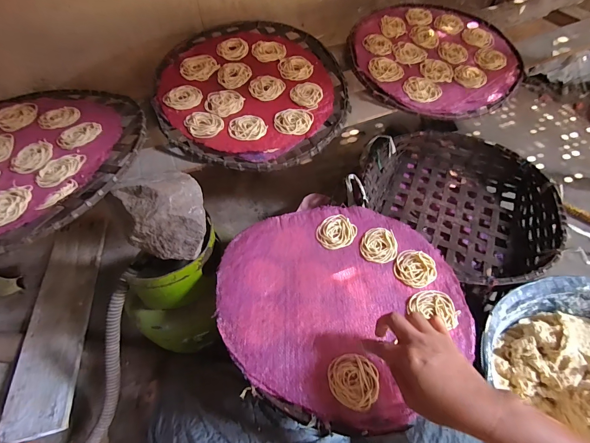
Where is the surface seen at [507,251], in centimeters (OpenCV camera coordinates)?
(50.0, 7.1, 74.6)

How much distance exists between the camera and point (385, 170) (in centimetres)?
86.9

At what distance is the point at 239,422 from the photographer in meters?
0.45

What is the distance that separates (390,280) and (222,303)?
0.859 ft

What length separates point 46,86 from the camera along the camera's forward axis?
83.4 centimetres

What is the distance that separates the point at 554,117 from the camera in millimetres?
1135

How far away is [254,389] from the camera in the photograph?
409mm

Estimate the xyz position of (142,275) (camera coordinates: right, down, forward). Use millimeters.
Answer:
(-271, 96, 561)

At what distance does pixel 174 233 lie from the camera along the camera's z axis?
0.47m

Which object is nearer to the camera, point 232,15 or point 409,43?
point 409,43

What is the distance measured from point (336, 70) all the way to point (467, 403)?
0.65 metres

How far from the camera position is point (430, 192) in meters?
0.85

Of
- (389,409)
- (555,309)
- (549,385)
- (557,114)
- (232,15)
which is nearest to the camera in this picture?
(389,409)

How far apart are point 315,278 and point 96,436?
0.49 meters

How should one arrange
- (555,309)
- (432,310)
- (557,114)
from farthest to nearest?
1. (557,114)
2. (555,309)
3. (432,310)

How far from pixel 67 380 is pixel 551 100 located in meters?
1.72

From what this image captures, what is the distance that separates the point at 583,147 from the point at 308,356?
3.856 feet

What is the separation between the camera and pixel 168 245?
0.48 metres

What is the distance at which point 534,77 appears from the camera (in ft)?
4.12

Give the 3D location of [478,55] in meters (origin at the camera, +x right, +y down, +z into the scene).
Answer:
(0.416, -0.376, 0.718)

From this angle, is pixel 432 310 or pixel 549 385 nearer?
pixel 432 310

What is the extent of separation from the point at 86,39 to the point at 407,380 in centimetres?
99.8

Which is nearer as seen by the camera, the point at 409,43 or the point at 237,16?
the point at 409,43
